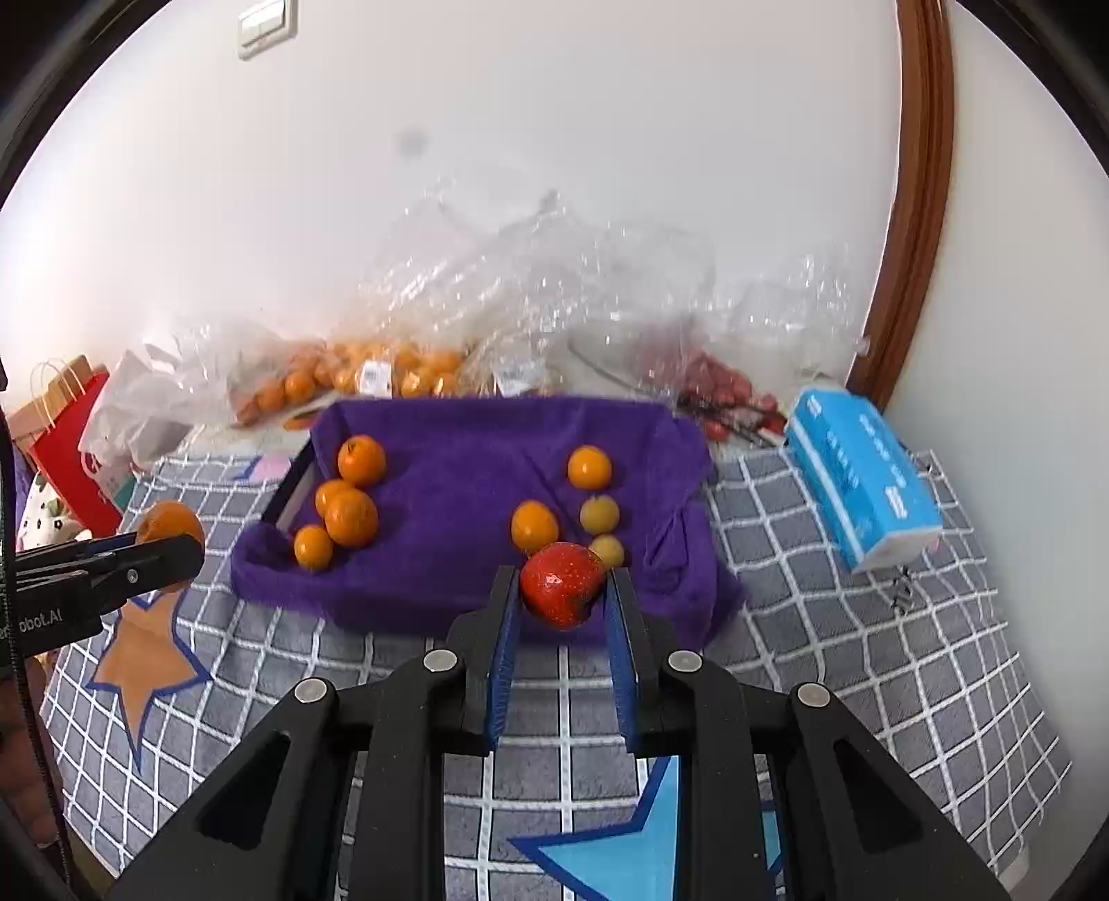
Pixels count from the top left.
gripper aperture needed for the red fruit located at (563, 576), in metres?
0.02 m
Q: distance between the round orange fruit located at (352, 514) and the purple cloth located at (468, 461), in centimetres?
11 cm
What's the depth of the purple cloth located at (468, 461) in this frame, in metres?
0.36 m
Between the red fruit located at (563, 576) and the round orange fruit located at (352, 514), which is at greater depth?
The round orange fruit
